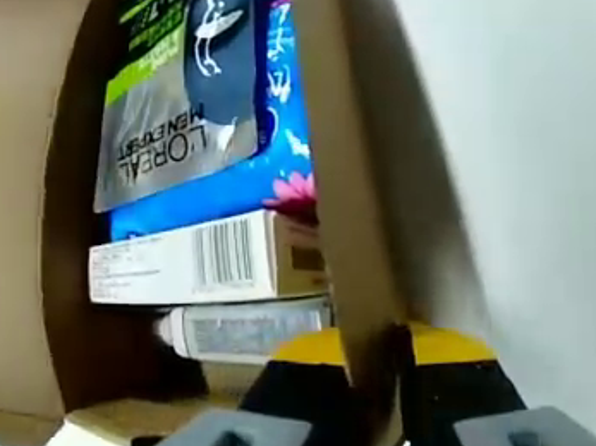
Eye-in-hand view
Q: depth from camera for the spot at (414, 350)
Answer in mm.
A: Its depth is about 94 mm.
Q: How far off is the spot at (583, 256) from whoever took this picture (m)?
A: Maybe 0.122 m.
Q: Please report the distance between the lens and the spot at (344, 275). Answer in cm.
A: I'd estimate 9.5 cm.
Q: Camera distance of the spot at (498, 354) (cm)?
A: Approximately 13.5 cm.
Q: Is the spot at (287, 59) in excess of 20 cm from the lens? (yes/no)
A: no
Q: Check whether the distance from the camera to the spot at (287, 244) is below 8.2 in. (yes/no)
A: yes
